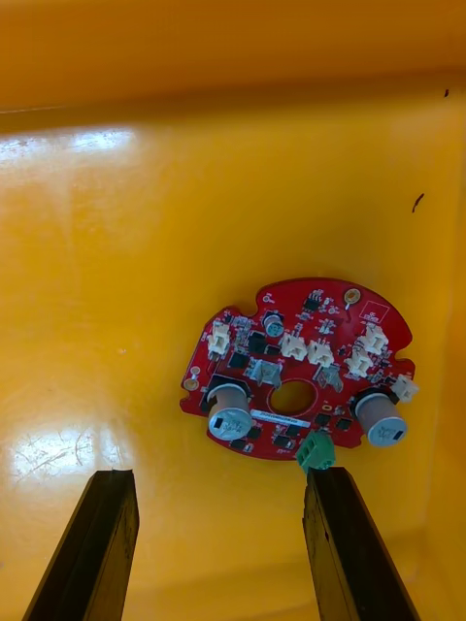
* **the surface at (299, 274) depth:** 14.7 cm
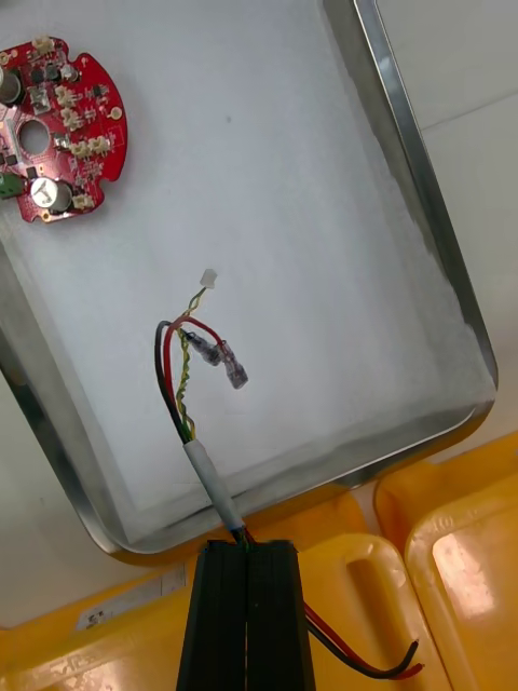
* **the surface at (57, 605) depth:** 28.7 cm
